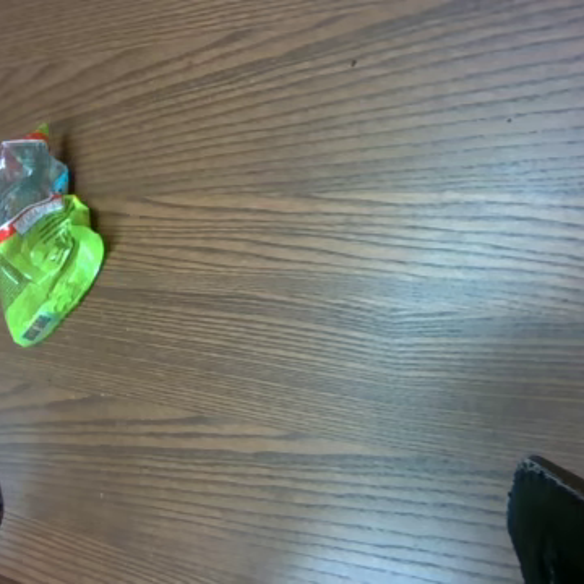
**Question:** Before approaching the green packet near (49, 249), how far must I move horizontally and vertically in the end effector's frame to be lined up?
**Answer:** Left: 15.7 centimeters, down: 6.8 centimeters

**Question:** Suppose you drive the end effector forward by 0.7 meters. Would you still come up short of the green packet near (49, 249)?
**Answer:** No

